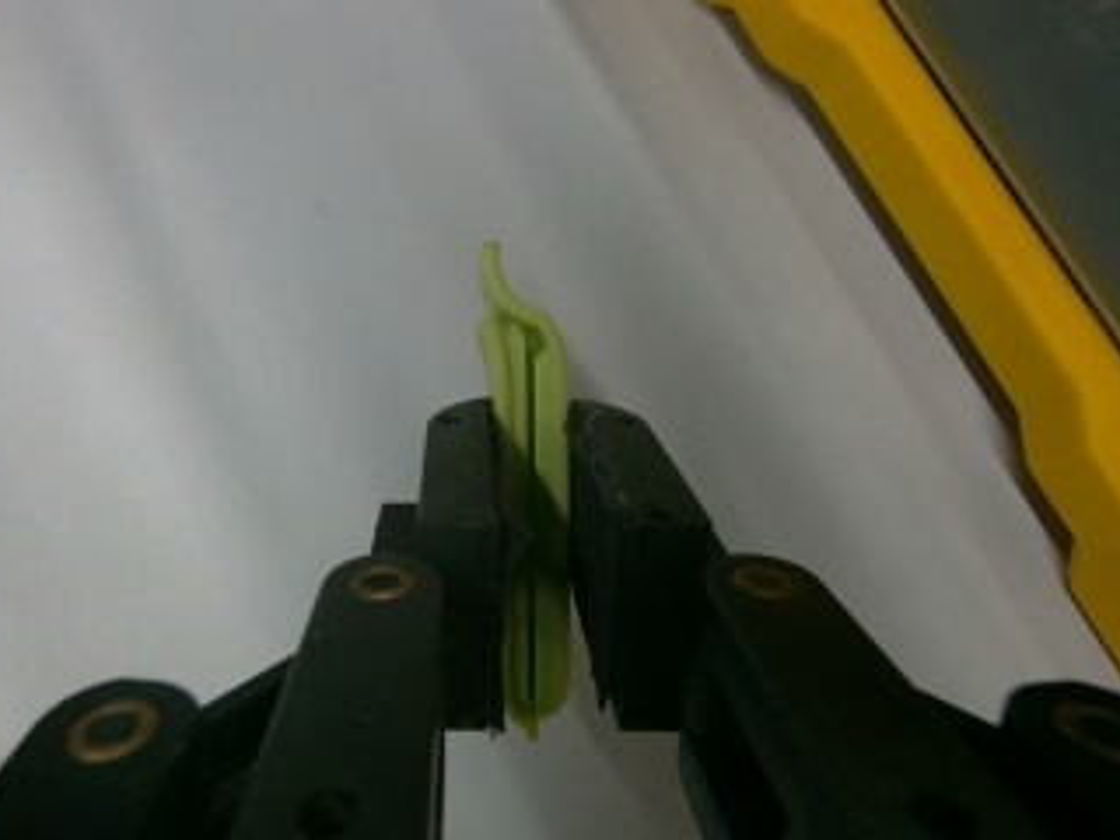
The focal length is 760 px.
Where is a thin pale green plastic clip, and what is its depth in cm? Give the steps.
Location: (516, 334)
Edges: (518, 304), (549, 716)
Size in pixels = √((549 − 518)² + (716 − 304)²) = 413 px
True size ≈ 4.7 cm
Distance from the camera = focal length × true size ÷ size in pixels = 760 × 4.7 ÷ 413 = 8.6 cm
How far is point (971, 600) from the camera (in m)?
0.144
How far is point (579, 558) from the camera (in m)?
0.086
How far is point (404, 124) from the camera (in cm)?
16.1
